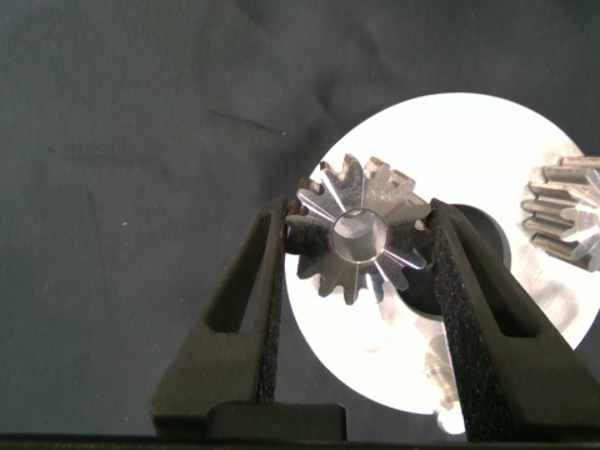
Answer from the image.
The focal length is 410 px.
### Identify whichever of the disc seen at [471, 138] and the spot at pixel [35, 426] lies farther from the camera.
spot at pixel [35, 426]

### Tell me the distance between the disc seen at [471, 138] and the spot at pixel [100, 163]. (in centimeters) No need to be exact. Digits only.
15

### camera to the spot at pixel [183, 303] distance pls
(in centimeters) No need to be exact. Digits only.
18

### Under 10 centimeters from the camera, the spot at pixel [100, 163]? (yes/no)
no

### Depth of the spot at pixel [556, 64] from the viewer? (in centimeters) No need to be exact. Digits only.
16

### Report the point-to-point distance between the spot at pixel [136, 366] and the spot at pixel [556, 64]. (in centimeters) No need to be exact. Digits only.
22

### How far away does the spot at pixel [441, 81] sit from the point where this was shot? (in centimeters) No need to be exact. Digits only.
16

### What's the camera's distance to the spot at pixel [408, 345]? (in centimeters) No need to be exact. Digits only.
17

